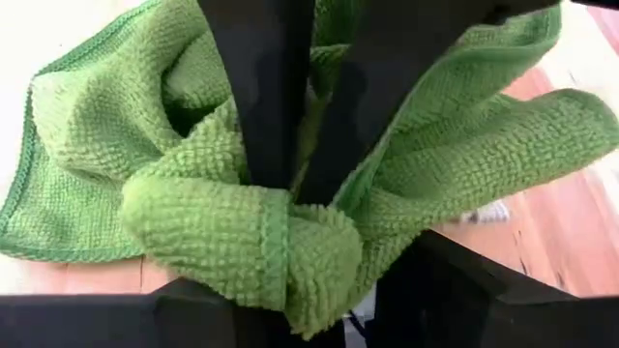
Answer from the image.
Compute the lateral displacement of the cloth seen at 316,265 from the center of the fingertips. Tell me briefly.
From here, 9 millimeters left.
